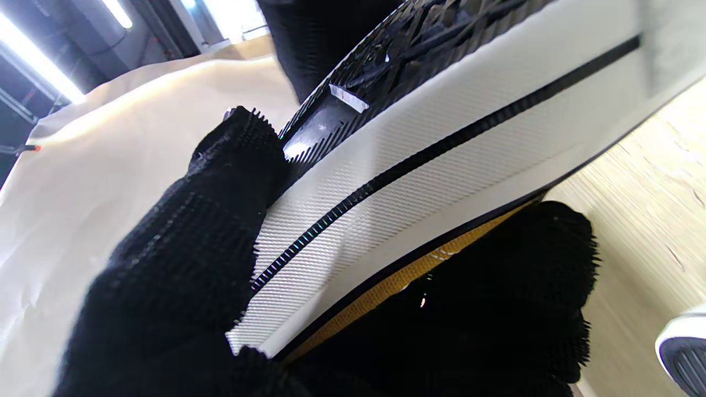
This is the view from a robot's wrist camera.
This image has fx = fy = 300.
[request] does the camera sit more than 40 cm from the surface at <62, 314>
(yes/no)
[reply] Yes
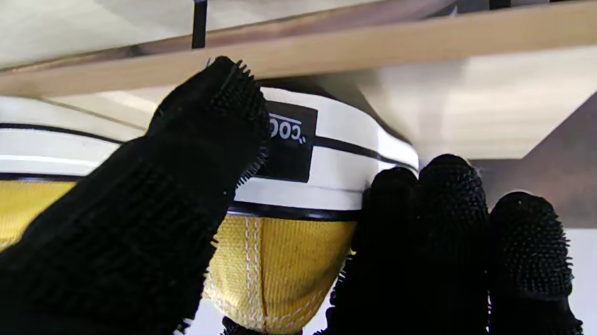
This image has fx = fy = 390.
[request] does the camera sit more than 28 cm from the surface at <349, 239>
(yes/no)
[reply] No
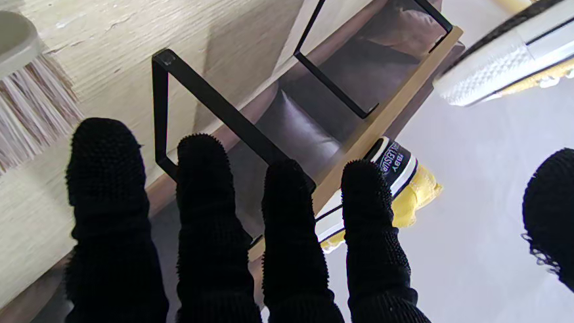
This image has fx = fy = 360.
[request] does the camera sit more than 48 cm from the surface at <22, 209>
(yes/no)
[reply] No
